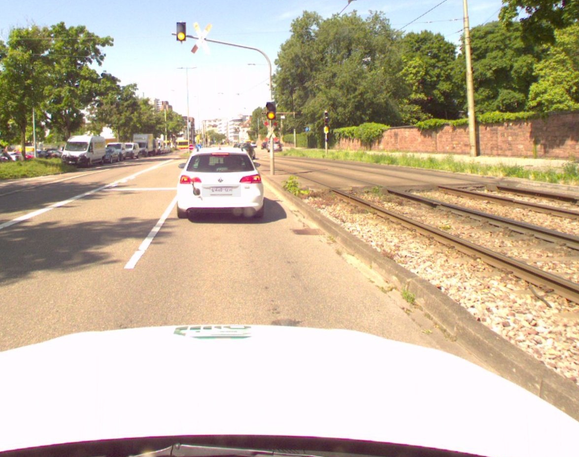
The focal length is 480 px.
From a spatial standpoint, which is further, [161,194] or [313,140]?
[313,140]

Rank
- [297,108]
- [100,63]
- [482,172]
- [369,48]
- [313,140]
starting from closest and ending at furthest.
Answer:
1. [482,172]
2. [100,63]
3. [369,48]
4. [297,108]
5. [313,140]

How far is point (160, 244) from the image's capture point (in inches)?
287

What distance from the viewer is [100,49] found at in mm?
39013

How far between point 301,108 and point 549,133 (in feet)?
131

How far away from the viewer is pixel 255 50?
755 inches

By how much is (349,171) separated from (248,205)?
487 inches

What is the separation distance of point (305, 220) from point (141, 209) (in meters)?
3.91

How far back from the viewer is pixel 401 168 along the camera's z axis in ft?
74.0

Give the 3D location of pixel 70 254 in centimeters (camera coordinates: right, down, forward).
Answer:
(-308, 39, 642)

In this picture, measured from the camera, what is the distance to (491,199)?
39.9ft

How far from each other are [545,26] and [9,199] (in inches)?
826

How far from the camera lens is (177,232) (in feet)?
27.1

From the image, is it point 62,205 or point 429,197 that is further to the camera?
point 429,197

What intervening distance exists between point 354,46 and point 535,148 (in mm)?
38542

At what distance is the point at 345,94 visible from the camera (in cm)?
5802

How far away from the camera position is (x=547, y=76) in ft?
267

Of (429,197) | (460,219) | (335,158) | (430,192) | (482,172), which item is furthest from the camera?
(335,158)

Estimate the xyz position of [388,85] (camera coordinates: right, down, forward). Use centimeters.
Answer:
(1131, -1677, 5728)

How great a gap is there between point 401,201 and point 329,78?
2065 inches

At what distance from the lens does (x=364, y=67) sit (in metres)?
57.4

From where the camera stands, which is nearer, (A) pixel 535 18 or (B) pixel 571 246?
(B) pixel 571 246

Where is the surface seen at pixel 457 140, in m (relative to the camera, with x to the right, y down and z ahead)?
(9.92, -5.47, 30.87)
